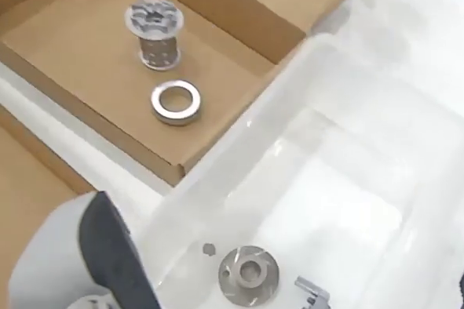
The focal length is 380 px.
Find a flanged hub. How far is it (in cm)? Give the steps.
Position in the image: (248, 276)
Edge pixels: (248, 245), (248, 307)
Span in the image = 307 − 245 = 62 px
True span ≈ 5.7 cm
Distance = focal length × true span / span in the image = 380 × 5.7 / 62 = 34.9 cm
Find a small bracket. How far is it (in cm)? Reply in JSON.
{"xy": [313, 307], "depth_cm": 34.8}
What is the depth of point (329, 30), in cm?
50.9
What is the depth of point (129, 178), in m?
0.372
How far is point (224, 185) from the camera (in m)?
0.374
